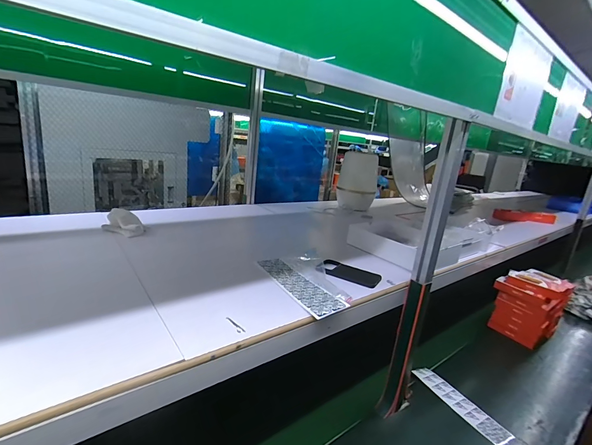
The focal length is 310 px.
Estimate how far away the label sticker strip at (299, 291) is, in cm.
74.8
